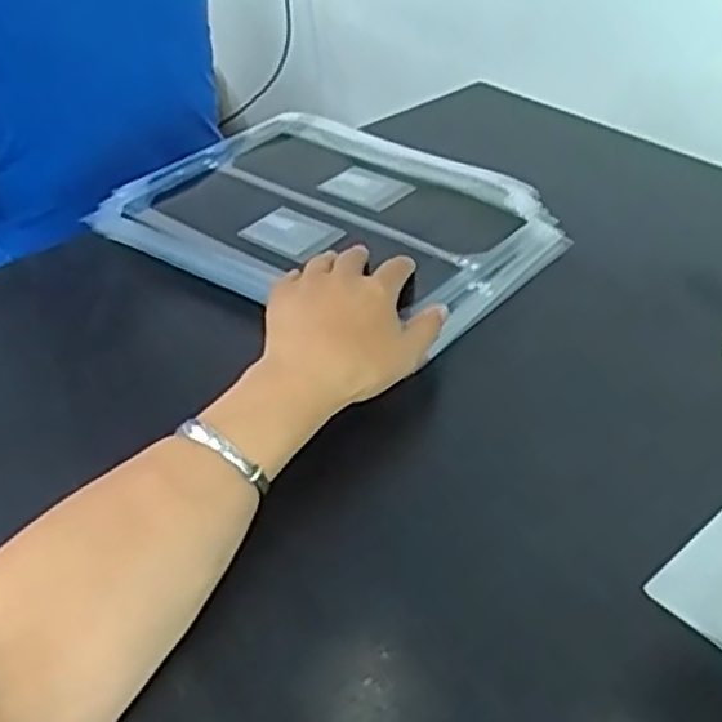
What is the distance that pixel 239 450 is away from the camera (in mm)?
439

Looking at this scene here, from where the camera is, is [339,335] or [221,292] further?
[221,292]

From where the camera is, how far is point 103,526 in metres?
0.391

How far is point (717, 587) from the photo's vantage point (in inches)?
16.87

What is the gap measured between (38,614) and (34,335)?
274 mm

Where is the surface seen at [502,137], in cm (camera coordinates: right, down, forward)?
(14.6, -23.2, 89.2)

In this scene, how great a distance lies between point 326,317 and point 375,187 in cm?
23.3

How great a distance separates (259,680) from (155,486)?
0.103m

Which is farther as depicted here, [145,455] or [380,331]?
[380,331]

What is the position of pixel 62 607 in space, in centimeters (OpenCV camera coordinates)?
(-12.3, 10.1, 36.6)

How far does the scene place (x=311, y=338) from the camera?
502 millimetres

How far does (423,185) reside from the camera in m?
0.704

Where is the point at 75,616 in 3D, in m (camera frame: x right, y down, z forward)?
(-0.117, 0.105, 0.365)

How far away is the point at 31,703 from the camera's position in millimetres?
345

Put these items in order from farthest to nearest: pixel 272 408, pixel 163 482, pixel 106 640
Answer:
pixel 272 408
pixel 163 482
pixel 106 640

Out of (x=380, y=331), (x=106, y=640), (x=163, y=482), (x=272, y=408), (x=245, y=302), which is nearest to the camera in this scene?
(x=106, y=640)

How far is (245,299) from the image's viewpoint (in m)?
0.634

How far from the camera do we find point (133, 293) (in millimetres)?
625

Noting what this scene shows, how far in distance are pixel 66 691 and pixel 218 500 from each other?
0.345 ft

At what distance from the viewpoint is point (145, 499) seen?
15.83 inches

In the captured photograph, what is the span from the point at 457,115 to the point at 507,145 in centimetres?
6.2

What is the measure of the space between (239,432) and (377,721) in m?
0.151

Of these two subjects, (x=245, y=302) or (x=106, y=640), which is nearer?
(x=106, y=640)
